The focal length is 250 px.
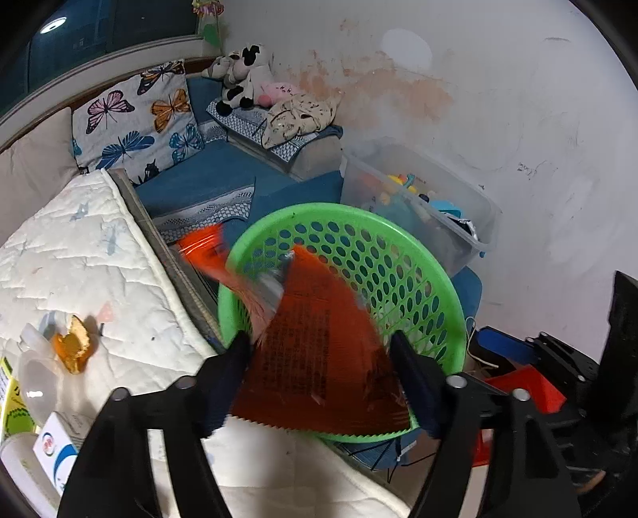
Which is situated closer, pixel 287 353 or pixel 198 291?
pixel 287 353

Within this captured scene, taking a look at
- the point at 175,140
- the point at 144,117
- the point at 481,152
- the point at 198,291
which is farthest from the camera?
the point at 175,140

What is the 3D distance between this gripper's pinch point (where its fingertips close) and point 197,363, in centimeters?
10.9

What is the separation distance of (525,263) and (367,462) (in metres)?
0.774

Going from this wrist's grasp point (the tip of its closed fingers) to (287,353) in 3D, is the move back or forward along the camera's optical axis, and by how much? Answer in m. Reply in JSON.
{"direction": "back", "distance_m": 0.019}

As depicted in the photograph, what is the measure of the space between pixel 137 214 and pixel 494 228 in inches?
29.39

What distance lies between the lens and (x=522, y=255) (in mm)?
614

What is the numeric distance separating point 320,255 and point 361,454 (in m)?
0.407

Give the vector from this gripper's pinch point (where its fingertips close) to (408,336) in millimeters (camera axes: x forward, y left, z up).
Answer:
(196, -129, -59)

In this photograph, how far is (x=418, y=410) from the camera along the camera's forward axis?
73 mm

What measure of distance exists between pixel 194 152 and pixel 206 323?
1052mm

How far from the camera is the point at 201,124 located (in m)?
0.959

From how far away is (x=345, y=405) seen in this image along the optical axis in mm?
98

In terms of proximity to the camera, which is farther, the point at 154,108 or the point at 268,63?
the point at 268,63

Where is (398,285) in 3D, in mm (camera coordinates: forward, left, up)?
(345, -117, -21)

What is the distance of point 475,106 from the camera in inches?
19.33

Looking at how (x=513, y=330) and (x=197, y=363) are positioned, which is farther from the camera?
(x=513, y=330)

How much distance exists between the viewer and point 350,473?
0.136 meters

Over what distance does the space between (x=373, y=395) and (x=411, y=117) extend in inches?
33.41

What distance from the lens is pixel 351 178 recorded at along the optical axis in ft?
1.990

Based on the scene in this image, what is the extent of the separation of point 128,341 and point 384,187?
566 millimetres

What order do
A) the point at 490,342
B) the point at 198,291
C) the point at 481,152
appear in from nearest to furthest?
the point at 490,342
the point at 198,291
the point at 481,152

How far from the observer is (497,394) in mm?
60

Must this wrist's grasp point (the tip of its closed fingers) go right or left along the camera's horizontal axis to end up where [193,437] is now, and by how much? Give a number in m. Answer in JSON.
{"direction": "left", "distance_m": 0.034}

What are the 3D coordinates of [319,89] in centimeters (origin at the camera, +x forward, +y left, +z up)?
(82.1, -0.6, 75.8)

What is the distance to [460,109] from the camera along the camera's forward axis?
53.2 cm

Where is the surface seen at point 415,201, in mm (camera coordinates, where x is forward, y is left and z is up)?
(490, -212, 150)
